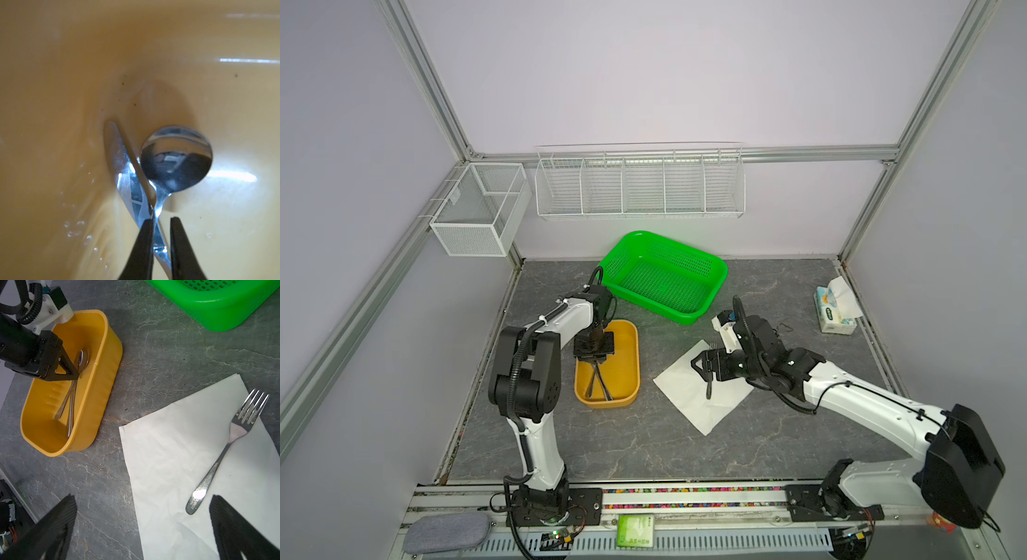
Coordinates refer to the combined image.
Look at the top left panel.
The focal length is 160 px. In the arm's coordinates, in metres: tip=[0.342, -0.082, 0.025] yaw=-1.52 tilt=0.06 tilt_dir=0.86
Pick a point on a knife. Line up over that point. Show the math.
Knife: at (123, 164)
Going straight down, the gripper lands at: (156, 217)
Gap right in the image: about -0.017 m
Gap up in the image: about 0.038 m
Image right, in the arm's axes = (cos(yaw), sin(yaw)) = (cos(-1.52), sin(-1.52)) = (0.051, -0.999)
Image up, in the arm's axes = (-sin(yaw), cos(yaw)) = (0.999, 0.051)
Move = gap right * image right + gap up * image up = -0.017 * (0.051, -0.999) + 0.038 * (0.999, 0.051) = (0.037, 0.019) m
New position = tip + move = (0.342, -0.082) + (0.037, 0.019) = (0.379, -0.063) m
Length of the move = sqrt(0.037^2 + 0.019^2) = 0.042 m
Already lined up (within 0.02 m)? 0.042 >= 0.02, so no
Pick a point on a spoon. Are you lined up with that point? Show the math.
Spoon: at (176, 155)
Going straight down, the gripper lands at: (156, 217)
Gap right in the image: about 0.010 m
Gap up in the image: about 0.048 m
Image right, in the arm's axes = (cos(yaw), sin(yaw)) = (cos(-1.52), sin(-1.52)) = (0.051, -0.999)
Image up, in the arm's axes = (-sin(yaw), cos(yaw)) = (0.999, 0.051)
Move = gap right * image right + gap up * image up = 0.010 * (0.051, -0.999) + 0.048 * (0.999, 0.051) = (0.048, -0.008) m
New position = tip + move = (0.342, -0.082) + (0.048, -0.008) = (0.390, -0.090) m
Length of the move = sqrt(0.048^2 + (-0.008)^2) = 0.049 m
Lined up (within 0.02 m)? 0.049 >= 0.02, so no
